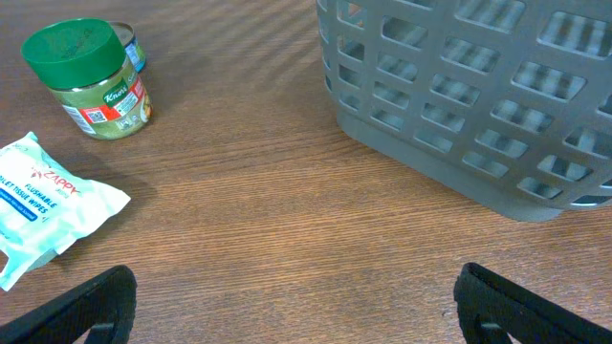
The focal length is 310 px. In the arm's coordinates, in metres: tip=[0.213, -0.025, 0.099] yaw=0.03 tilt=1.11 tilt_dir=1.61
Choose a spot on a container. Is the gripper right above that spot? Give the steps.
Container: pixel (73, 53)
Going straight down, the gripper lands: below the picture
Error right in the picture ≈ -0.176 m
Error up in the picture ≈ 0.180 m
Picture right, in the arm's axes = (cos(yaw), sin(yaw)) = (cos(0.03), sin(0.03)) = (1.000, 0.030)
Picture up, in the arm's axes = (-sin(yaw), cos(yaw)) = (-0.030, 1.000)
Move = error right * picture right + error up * picture up = -0.176 * (1.000, 0.030) + 0.180 * (-0.030, 1.000) = (-0.181, 0.175) m
Goal = tip + move = (0.213, -0.025) + (-0.181, 0.175) = (0.032, 0.150) m
Distance to move = sqrt((-0.181)^2 + 0.175^2) = 0.252 m
Lined up (within 0.02 m)? 0.252 >= 0.02, so no
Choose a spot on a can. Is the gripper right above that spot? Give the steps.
Can: pixel (130, 38)
Going straight down, the gripper lands: below the picture
Error right in the picture ≈ -0.192 m
Error up in the picture ≈ 0.285 m
Picture right, in the arm's axes = (cos(yaw), sin(yaw)) = (cos(0.03), sin(0.03)) = (1.000, 0.030)
Picture up, in the arm's axes = (-sin(yaw), cos(yaw)) = (-0.030, 1.000)
Move = error right * picture right + error up * picture up = -0.192 * (1.000, 0.030) + 0.285 * (-0.030, 1.000) = (-0.201, 0.279) m
Goal = tip + move = (0.213, -0.025) + (-0.201, 0.279) = (0.012, 0.254) m
Distance to move = sqrt((-0.201)^2 + 0.279^2) = 0.344 m
Lined up (within 0.02 m)? 0.344 >= 0.02, so no
